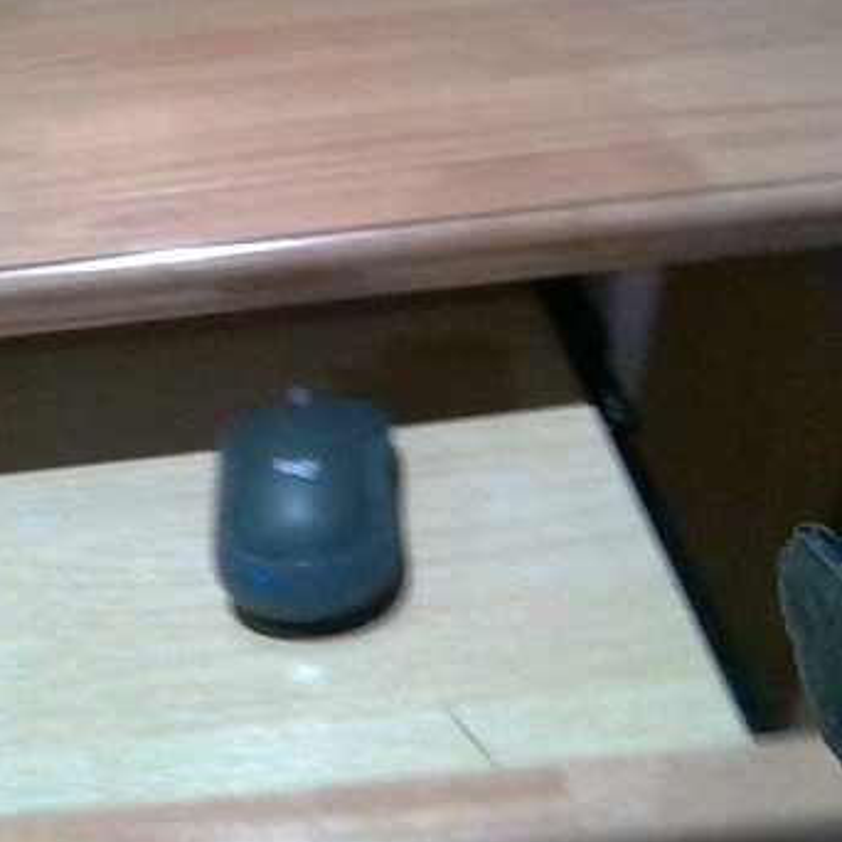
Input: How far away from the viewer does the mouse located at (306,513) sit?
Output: It's roughly 0.273 meters from the lens.
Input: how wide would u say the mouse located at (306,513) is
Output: Close to 0.054 meters.
